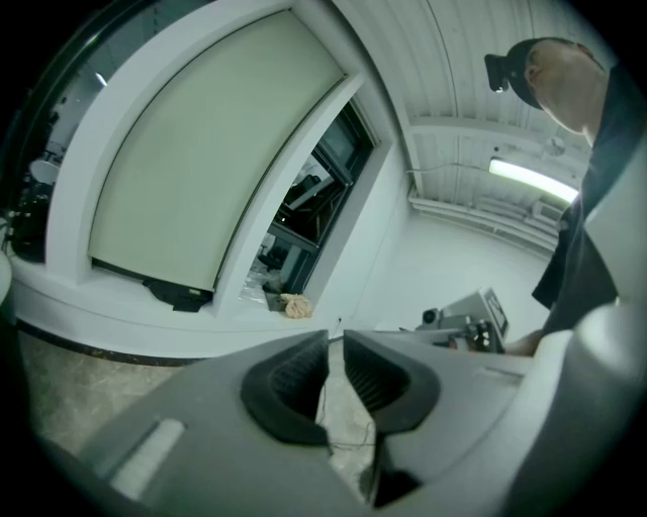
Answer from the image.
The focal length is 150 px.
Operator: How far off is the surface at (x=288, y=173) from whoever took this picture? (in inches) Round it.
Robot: Roughly 30 in.
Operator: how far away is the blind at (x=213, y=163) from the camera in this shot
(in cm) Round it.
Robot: Roughly 57 cm.
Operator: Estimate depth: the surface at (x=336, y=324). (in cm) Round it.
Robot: Roughly 180 cm.
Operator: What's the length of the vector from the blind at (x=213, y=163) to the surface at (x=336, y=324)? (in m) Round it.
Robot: Roughly 1.92 m.
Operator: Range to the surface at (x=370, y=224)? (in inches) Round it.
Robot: Roughly 62 in.
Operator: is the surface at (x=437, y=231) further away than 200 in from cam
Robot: Nope.
